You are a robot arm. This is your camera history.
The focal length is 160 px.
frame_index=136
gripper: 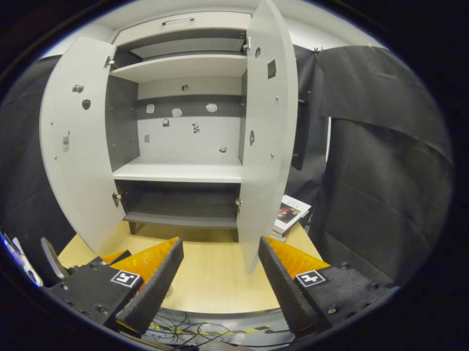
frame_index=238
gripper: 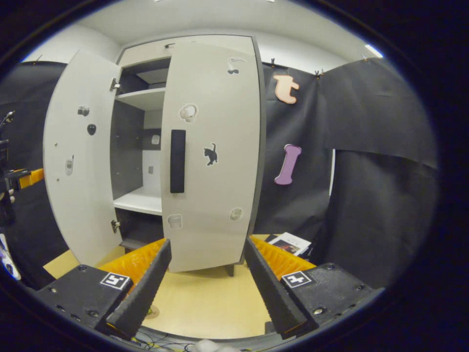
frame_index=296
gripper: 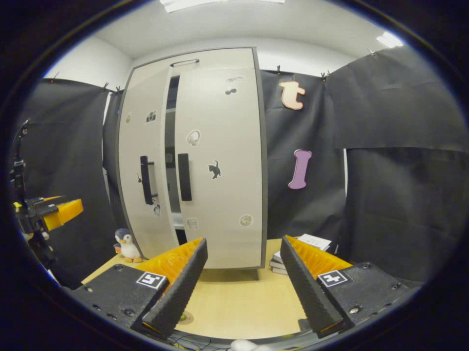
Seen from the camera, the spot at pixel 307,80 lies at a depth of 84.0 cm.
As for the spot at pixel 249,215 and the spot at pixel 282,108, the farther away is the spot at pixel 282,108.
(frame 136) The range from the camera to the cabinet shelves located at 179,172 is 51.4 cm.
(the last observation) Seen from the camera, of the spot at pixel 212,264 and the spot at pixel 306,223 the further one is the spot at pixel 306,223.
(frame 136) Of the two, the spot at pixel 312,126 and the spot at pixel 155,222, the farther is the spot at pixel 312,126.
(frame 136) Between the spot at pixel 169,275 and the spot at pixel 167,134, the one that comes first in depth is the spot at pixel 169,275.
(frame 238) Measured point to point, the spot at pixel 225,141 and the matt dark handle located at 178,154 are 12.6 cm apart.
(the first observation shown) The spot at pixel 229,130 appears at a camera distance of 65.5 cm.
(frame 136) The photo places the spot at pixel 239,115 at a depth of 62.8 cm.
